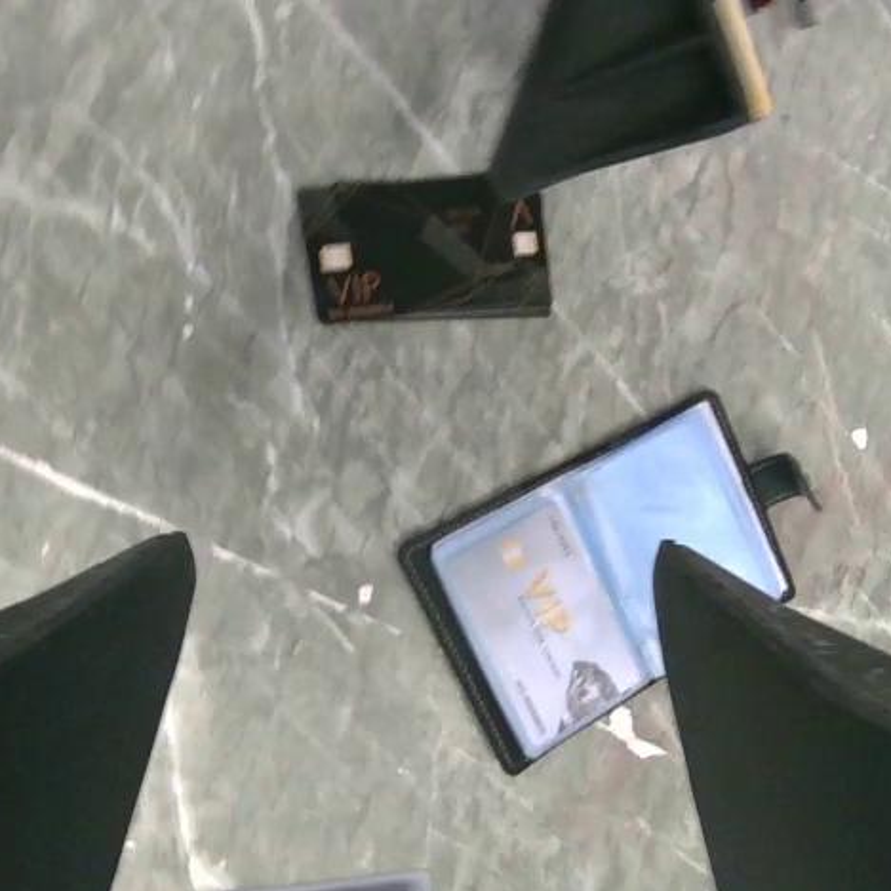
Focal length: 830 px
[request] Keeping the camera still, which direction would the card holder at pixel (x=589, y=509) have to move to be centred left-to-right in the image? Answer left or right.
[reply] Left.
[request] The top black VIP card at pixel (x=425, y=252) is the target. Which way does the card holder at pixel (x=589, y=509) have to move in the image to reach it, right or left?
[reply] Left.
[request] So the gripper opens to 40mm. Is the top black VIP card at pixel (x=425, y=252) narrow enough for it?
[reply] No.
